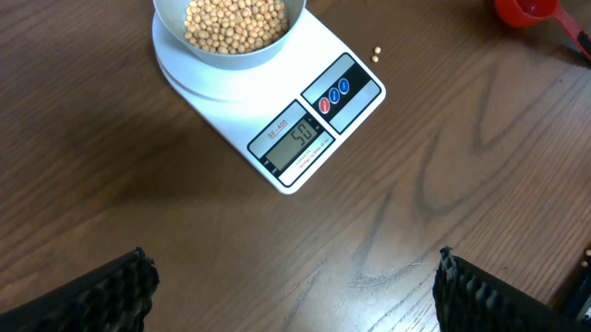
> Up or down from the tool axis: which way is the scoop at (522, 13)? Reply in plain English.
Shift up.
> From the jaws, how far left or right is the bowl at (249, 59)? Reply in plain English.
3.7 cm to the left or so.
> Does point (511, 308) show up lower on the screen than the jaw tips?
Yes.
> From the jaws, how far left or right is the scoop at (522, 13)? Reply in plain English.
24.5 cm to the right or so.
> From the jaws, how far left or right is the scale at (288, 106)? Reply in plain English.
0.8 cm to the left or so.
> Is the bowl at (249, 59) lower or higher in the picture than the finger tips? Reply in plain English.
In the picture, the bowl at (249, 59) appears higher than the finger tips.
